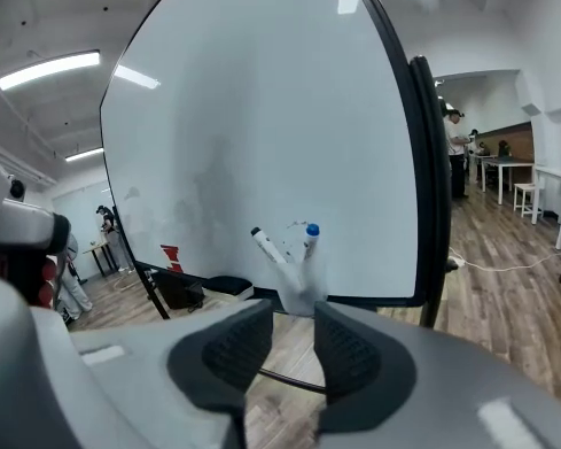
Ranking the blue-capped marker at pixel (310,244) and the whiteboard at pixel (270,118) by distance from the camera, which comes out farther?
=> whiteboard
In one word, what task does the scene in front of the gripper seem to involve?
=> Whiteboard
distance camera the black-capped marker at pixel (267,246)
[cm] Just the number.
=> 24.4
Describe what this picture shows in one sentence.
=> A gripper with two dark fingers faces a large whiteboard with a blue-capped marker and a black-capped marker in a clear holder, in a room with a wood-look floor, tables and a few people in the background.
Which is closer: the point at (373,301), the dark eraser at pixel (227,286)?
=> point at (373,301)
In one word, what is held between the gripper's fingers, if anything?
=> Nothing
